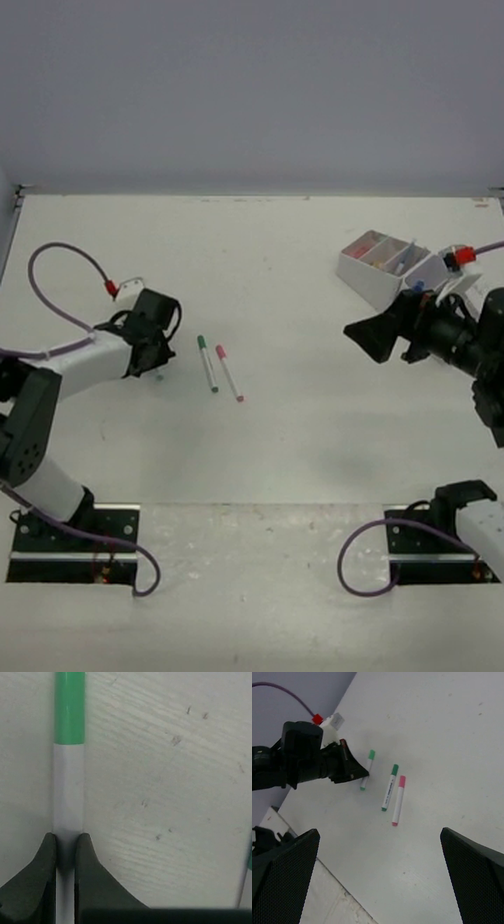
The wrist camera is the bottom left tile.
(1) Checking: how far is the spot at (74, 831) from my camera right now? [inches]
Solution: 5.7 in.
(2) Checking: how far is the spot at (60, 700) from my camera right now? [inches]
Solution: 5.1 in.
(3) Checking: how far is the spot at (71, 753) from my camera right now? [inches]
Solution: 5.3 in.
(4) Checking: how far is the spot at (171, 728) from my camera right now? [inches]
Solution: 5.8 in.
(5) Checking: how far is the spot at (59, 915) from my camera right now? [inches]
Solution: 1.5 in.
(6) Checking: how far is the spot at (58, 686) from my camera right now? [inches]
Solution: 5.1 in.
